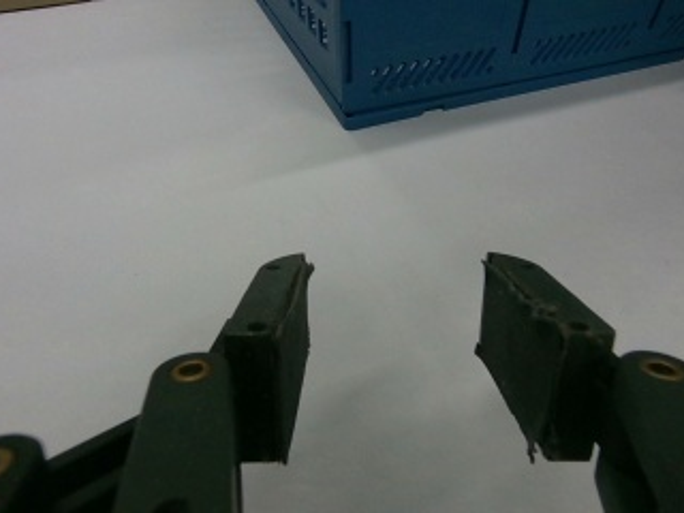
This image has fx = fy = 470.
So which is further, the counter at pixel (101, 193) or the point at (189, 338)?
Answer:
the counter at pixel (101, 193)
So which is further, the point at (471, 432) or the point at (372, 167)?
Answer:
the point at (372, 167)
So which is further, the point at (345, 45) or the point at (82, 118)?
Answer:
the point at (82, 118)
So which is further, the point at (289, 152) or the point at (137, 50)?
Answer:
the point at (137, 50)
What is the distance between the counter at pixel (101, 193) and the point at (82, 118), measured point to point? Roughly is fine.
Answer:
approx. 6 cm
